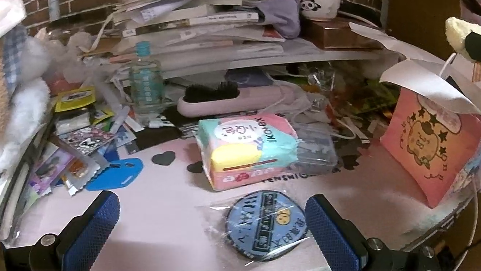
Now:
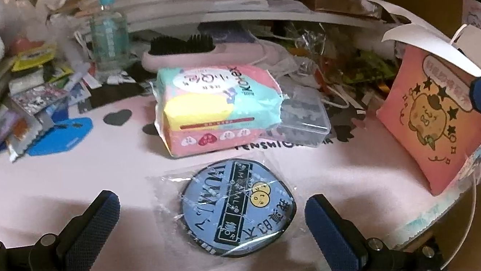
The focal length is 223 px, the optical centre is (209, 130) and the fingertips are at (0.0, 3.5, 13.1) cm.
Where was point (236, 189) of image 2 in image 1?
[266, 213]
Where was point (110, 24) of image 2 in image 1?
[146, 72]
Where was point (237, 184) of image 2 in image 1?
[266, 209]
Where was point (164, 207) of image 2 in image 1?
[213, 228]
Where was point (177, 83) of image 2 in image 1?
[218, 134]
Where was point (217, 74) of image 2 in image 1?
[247, 126]
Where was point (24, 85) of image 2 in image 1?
[71, 126]
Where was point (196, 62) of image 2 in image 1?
[226, 109]
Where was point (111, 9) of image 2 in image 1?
[147, 60]
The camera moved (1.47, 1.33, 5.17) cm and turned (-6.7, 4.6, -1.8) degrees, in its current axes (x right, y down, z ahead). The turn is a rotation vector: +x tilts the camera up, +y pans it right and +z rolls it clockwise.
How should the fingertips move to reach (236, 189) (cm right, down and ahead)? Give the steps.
Same point in image 1: (266, 213)
Lens distortion: small
Corrected for the turn = (266, 213) rotated by (6.7, -4.6, 1.8) degrees = (244, 185)
Parallax in x = 244 - 236 = 8 px, too small to triangulate
Estimated depth ≈ 13.3 cm
Right of the camera = (x - centre x) * depth / focal length = (236 - 209) * 13.3 / 223 = 1.6 cm
Down from the camera = (y - centre y) * depth / focal length = (189 - 130) * 13.3 / 223 = 3.5 cm
From the fingertips = (right, down, depth) - fingertips = (1.6, 3.5, 13.3) - (0.0, 3.5, 13.1) = (1.6, 0.0, 0.2) cm
Would the fingertips close on that exact spot? yes
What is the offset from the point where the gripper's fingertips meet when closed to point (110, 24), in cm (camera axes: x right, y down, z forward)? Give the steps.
Same point in image 1: (146, 72)
Lens distortion: too large to triangulate
Estimated depth ≈ 25.0 cm
Right of the camera ≈ -13.2 cm
Down from the camera ≈ -14.1 cm
From the fingertips = (right, down, depth) - fingertips = (-13.2, -14.1, 25.0) - (0.0, 3.5, 13.1) = (-13.2, -17.6, 11.9) cm
Would the fingertips close on that exact spot? no
